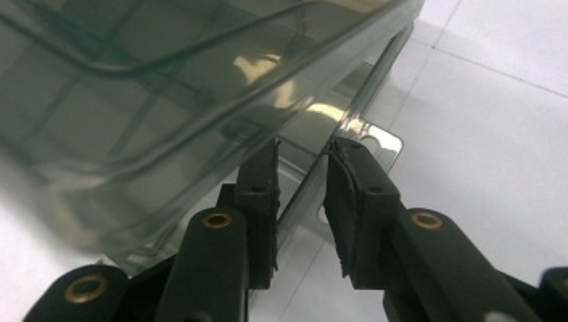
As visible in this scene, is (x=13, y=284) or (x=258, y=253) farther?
(x=13, y=284)

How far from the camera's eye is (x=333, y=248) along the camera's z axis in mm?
142

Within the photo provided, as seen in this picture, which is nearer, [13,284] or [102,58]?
[13,284]

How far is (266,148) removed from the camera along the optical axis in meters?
0.10

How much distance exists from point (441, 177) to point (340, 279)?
0.190 feet

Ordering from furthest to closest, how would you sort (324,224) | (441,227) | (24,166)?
(24,166) → (324,224) → (441,227)

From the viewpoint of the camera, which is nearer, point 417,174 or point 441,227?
point 441,227

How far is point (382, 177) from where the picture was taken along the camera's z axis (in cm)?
8.1

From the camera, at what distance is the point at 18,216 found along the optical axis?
16.7 cm

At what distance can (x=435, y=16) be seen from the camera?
166mm

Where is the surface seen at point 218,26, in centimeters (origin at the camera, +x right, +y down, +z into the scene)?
(-3.4, -7.0, 17.9)

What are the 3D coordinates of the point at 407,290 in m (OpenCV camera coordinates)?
(0.024, 0.025, 0.068)

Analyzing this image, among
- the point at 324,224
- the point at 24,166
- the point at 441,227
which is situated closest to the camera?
the point at 441,227

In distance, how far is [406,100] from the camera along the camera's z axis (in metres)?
0.16

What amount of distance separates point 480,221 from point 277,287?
0.273 feet

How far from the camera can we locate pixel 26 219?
6.52 inches

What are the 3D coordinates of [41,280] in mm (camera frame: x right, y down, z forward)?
(-110, 54, 155)

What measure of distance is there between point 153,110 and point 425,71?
0.424ft

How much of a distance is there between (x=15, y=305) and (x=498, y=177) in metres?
0.21

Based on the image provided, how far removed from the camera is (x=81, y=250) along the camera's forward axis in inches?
6.11

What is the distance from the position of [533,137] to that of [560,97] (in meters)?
0.02

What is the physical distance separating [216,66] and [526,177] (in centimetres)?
14.3

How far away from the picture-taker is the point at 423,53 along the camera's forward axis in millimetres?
161
